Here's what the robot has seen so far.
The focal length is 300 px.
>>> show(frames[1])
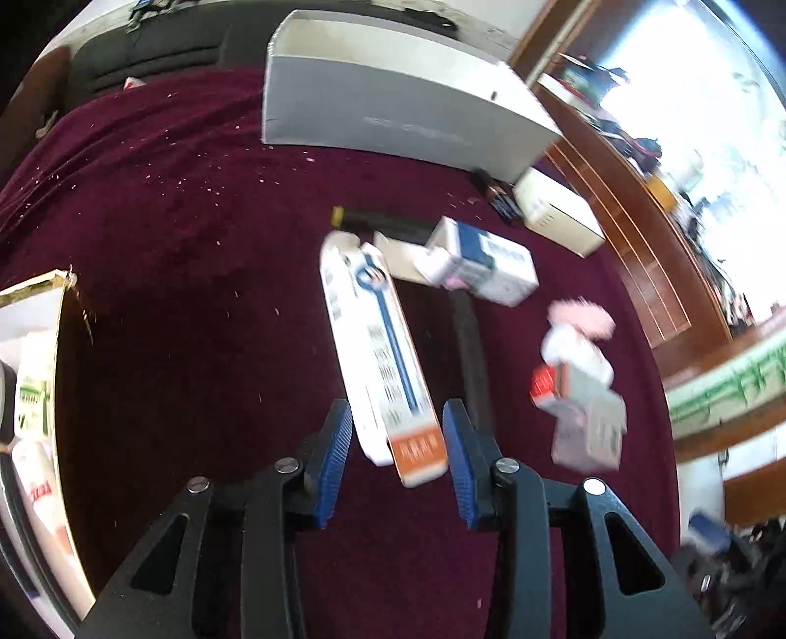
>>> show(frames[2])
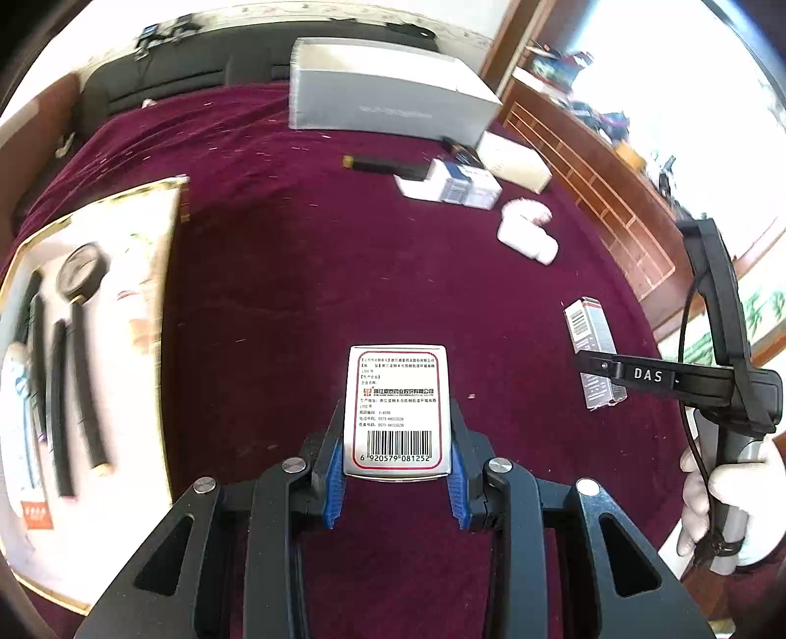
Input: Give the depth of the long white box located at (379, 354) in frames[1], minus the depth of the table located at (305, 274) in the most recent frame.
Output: -70 millimeters
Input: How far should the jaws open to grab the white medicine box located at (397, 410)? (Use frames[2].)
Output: 34 millimeters
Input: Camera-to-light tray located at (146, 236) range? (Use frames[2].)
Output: 167 millimeters
